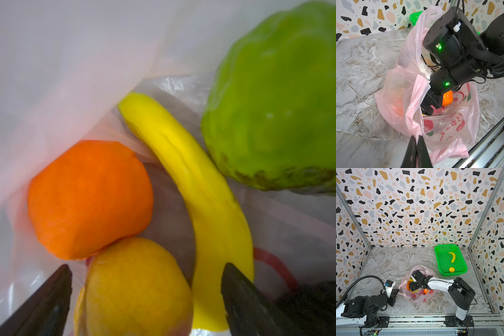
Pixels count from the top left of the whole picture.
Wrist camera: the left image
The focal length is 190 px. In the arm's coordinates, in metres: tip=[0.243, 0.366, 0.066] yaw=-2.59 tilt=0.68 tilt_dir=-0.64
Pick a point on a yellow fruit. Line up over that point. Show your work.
Yellow fruit: pixel (135, 288)
Spot straight below the gripper: (144, 273)
Gap right in the picture ≈ -0.002 m
Gap up in the picture ≈ -0.003 m
Picture right, in the arm's axes = (cos(yaw), sin(yaw)) = (cos(-2.59), sin(-2.59)) = (-0.852, -0.524)
Picture up, in the arm's axes = (-sin(yaw), cos(yaw)) = (0.524, -0.852)
Move = gap right * picture right + gap up * picture up = -0.002 * (-0.852, -0.524) + (-0.003) * (0.524, -0.852) = (0.000, 0.004) m
Goal = tip + move = (0.243, 0.366) + (0.000, 0.004) = (0.243, 0.370) m
Length of the move = sqrt(0.000^2 + 0.004^2) = 0.004 m
Lined up before moving (within 0.02 m)? 0.004 < 0.02, so yes
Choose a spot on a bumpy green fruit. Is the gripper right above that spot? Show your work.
Bumpy green fruit: pixel (310, 96)
Spot straight below the gripper: (144, 273)
Gap right in the picture ≈ 0.065 m
Gap up in the picture ≈ 0.068 m
Picture right, in the arm's axes = (cos(yaw), sin(yaw)) = (cos(-2.59), sin(-2.59)) = (-0.852, -0.524)
Picture up, in the arm's axes = (-sin(yaw), cos(yaw)) = (0.524, -0.852)
Move = gap right * picture right + gap up * picture up = 0.065 * (-0.852, -0.524) + 0.068 * (0.524, -0.852) = (-0.020, -0.092) m
Goal = tip + move = (0.243, 0.366) + (-0.020, -0.092) = (0.223, 0.274) m
Length of the move = sqrt((-0.020)^2 + (-0.092)^2) = 0.094 m
Lined up (within 0.02 m)? 0.094 >= 0.02, so no
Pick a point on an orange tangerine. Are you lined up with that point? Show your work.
Orange tangerine: pixel (89, 197)
Spot straight below the gripper: (144, 273)
Gap right in the picture ≈ -0.025 m
Gap up in the picture ≈ 0.035 m
Picture right, in the arm's axes = (cos(yaw), sin(yaw)) = (cos(-2.59), sin(-2.59)) = (-0.852, -0.524)
Picture up, in the arm's axes = (-sin(yaw), cos(yaw)) = (0.524, -0.852)
Move = gap right * picture right + gap up * picture up = -0.025 * (-0.852, -0.524) + 0.035 * (0.524, -0.852) = (0.040, -0.017) m
Goal = tip + move = (0.243, 0.366) + (0.040, -0.017) = (0.283, 0.349) m
Length of the move = sqrt(0.040^2 + (-0.017)^2) = 0.043 m
Lined up (within 0.02 m)? 0.043 >= 0.02, so no
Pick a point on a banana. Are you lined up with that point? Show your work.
Banana: pixel (197, 180)
Spot straight below the gripper: (144, 273)
Gap right in the picture ≈ 0.026 m
Gap up in the picture ≈ 0.045 m
Picture right, in the arm's axes = (cos(yaw), sin(yaw)) = (cos(-2.59), sin(-2.59)) = (-0.852, -0.524)
Picture up, in the arm's axes = (-sin(yaw), cos(yaw)) = (0.524, -0.852)
Move = gap right * picture right + gap up * picture up = 0.026 * (-0.852, -0.524) + 0.045 * (0.524, -0.852) = (0.001, -0.052) m
Goal = tip + move = (0.243, 0.366) + (0.001, -0.052) = (0.244, 0.314) m
Length of the move = sqrt(0.001^2 + (-0.052)^2) = 0.052 m
Lined up (within 0.02 m)? 0.052 >= 0.02, so no
